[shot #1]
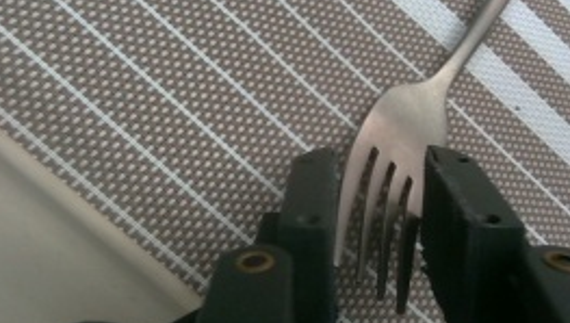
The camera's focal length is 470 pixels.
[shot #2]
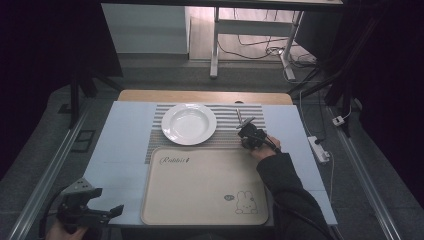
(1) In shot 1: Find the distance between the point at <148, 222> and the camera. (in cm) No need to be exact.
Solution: approximately 10 cm
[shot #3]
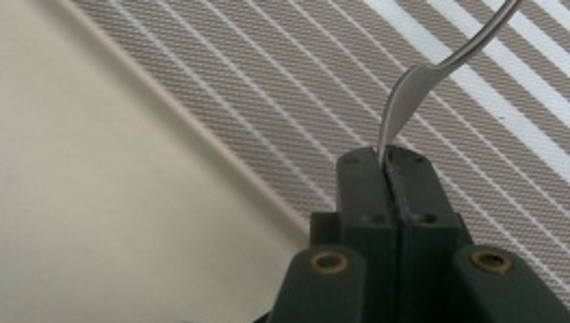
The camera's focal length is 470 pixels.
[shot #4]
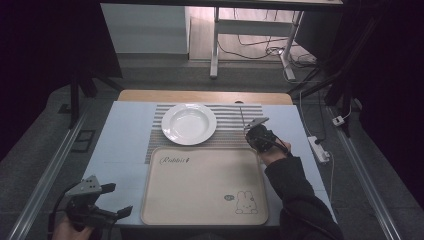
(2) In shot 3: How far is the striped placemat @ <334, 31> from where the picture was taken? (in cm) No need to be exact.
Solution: approximately 19 cm
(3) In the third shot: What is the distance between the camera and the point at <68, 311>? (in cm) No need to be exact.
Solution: approximately 14 cm
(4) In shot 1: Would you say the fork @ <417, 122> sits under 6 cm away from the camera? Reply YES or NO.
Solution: NO
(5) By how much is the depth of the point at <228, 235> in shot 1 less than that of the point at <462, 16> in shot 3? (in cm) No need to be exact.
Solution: 9 cm
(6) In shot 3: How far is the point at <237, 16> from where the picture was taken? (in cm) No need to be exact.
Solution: approximately 18 cm
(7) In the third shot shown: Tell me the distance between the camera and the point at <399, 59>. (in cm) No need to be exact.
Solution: approximately 19 cm
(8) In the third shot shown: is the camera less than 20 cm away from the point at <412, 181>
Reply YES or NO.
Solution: YES
